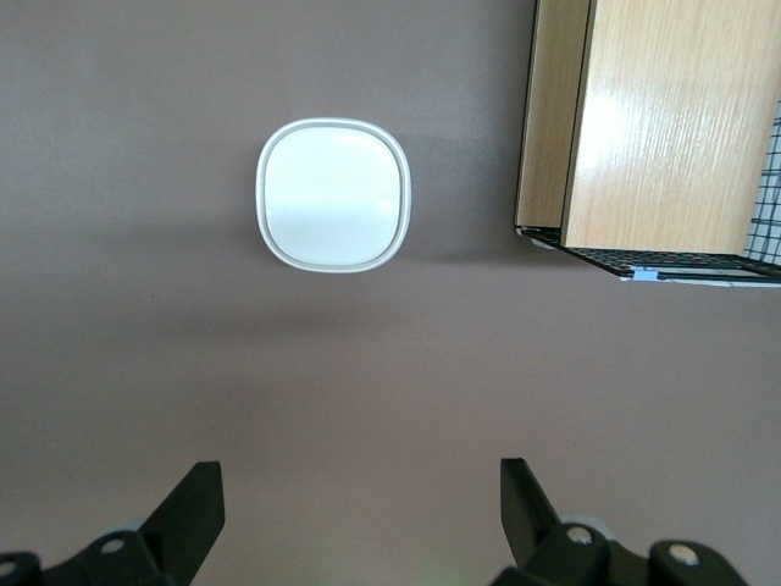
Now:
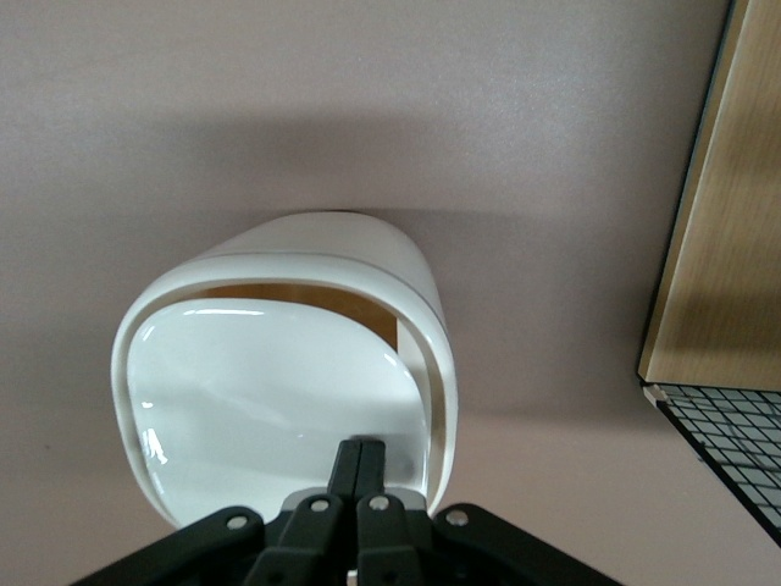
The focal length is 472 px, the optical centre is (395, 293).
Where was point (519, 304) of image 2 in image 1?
[443, 182]
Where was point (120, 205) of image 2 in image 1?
[215, 128]
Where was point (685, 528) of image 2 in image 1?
[556, 331]
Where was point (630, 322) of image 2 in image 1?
[506, 192]
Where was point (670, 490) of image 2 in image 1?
[544, 304]
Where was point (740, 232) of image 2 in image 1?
[553, 133]
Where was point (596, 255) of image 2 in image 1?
[483, 152]
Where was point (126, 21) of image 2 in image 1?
[228, 26]
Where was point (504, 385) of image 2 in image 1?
[439, 234]
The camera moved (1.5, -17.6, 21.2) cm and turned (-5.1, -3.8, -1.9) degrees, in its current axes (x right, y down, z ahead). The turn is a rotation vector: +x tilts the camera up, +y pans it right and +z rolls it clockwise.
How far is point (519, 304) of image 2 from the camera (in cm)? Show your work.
In image 1: (443, 182)
Lens distortion: small
With the camera's turn undone = (443, 182) rotated by (5.1, 3.8, 1.9) degrees = (481, 138)
Disparity in y = 138 − 304 = -166 px
Pixels from centre = 138 − 293 = -155 px
Depth = (focal length × move down − pixels from centre × move ahead) ÷ disparity = (472 × (-17.6) − (-155) × 21.2) ÷ (-166) = (-8307.2 − (-3286)) ÷ (-166) = -5021.2 ÷ (-166) = 30.2 cm
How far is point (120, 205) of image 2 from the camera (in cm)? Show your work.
In image 1: (215, 128)
Lens distortion: small
With the camera's turn undone = (215, 128) rotated by (5.1, 3.8, 1.9) degrees = (251, 78)
Disparity in x = 251 − 120 = 131 px
Pixels from centre = 251 − 395 = -144 px
Depth = (focal length × move right − pixels from centre × move ahead) ÷ disparity = (472 × 1.5 − (-144) × 21.2) ÷ 131 = (708 − (-3052.8)) ÷ 131 = 3760.8 ÷ 131 = 28.7 cm
